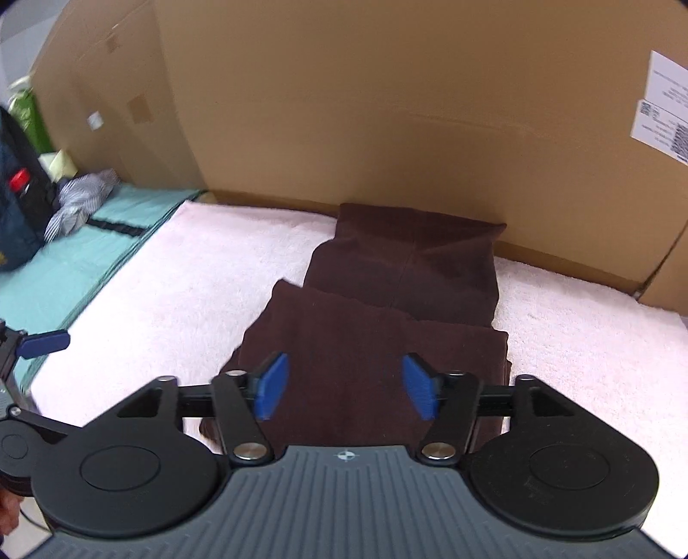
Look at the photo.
- Check whether the distance from the camera to the dark brown garment at (387, 344) exceeds 20 centimetres. Yes or no?
= yes
- Find the distance between the cardboard boxes at (387, 108) and the camera. Answer in centimeters. Leave out the unit.
= 24.0
- depth check: the spot at pixel (167, 235) vs the spot at pixel (170, 127), which is farther
= spot at pixel (167, 235)
- What is the distance between the camera and the spot at pixel (332, 333)? Answer in centimeters. Leave out the unit.
= 25.1
- Distance of the spot at pixel (220, 108) from the lens? Answer in centimeters. Leave out the unit.
= 28.1
- Could you work out the distance between the dark brown garment at (387, 344) and the cardboard boxes at (387, 108)? Answer in centimeters. Leave out the unit.
= 19.4
- The spot at pixel (241, 106) closer than 36 centimetres to the lens? Yes or no?
= yes
